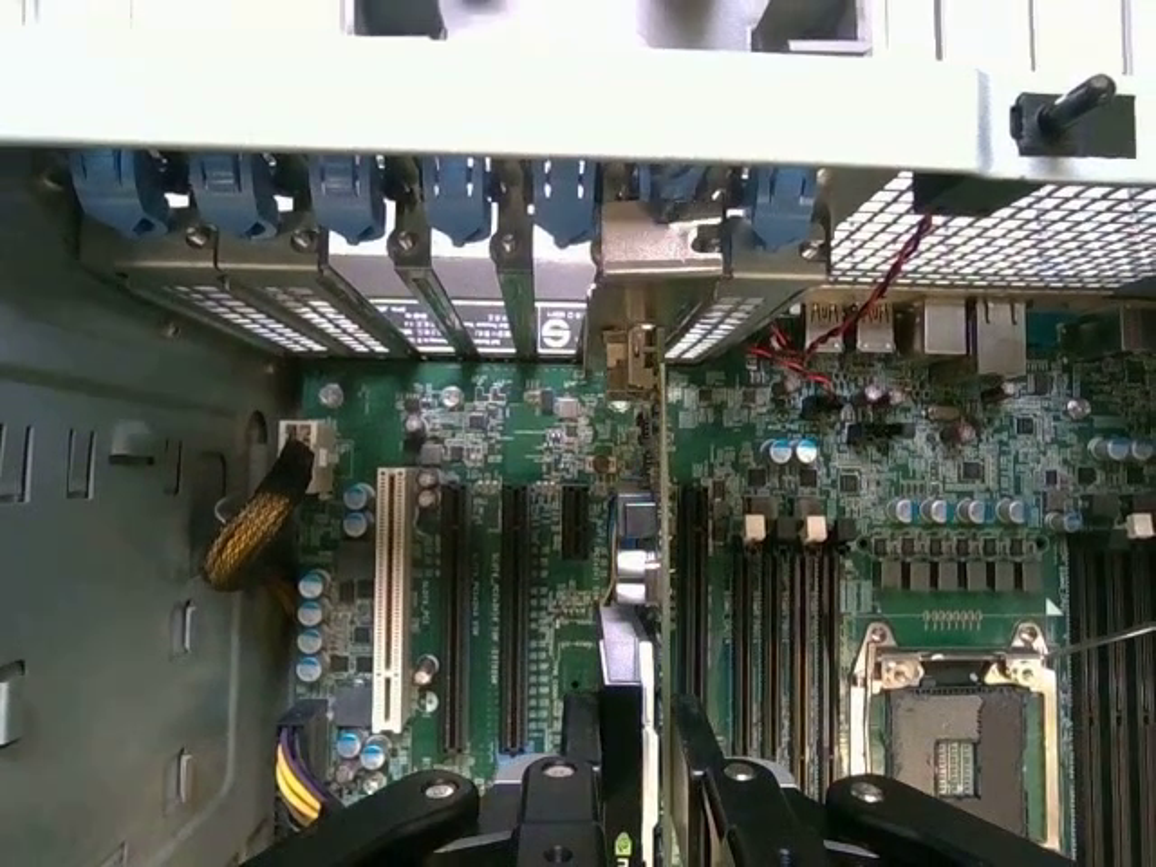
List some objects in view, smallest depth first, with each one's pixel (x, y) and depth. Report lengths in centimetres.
1. blue plastic clip: [123, 190]; 12.4 cm
2. blue plastic clip: [233, 194]; 12.6 cm
3. blue plastic clip: [345, 190]; 12.7 cm
4. blue plastic clip: [457, 206]; 12.9 cm
5. blue plastic clip: [564, 190]; 12.9 cm
6. blue plastic clip: [779, 201]; 13.1 cm
7. blue plastic clip: [665, 188]; 13.5 cm
8. yellow and black cable: [233, 555]; 17.7 cm
9. white PCI slot: [392, 559]; 23.4 cm
10. red wire: [783, 353]; 24.5 cm
11. black PCIe slot: [457, 591]; 24.5 cm
12. black PCIe slot: [515, 539]; 24.6 cm
13. black PCIe slot: [692, 600]; 24.7 cm
14. black memory slot: [772, 656]; 24.8 cm
15. black PCIe slot: [746, 562]; 24.8 cm
16. black memory slot: [1111, 591]; 25.2 cm
17. green motherboard: [869, 571]; 25.2 cm

